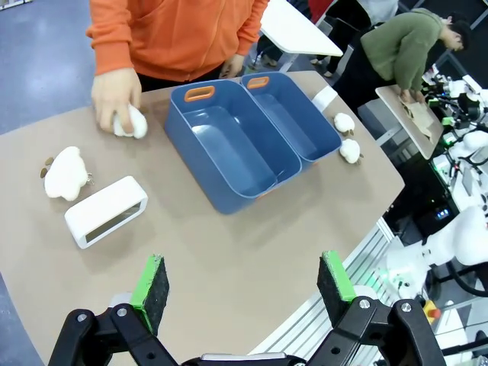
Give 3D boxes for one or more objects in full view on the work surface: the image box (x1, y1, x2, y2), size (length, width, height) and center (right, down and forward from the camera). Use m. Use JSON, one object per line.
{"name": "white rectangular box", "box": [65, 176, 148, 249], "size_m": [0.132, 0.057, 0.069], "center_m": [-0.226, 0.052, 0.411]}
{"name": "blue plastic storage bin", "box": [165, 80, 301, 214], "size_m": [0.285, 0.210, 0.096], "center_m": [-0.035, -0.091, 0.592]}

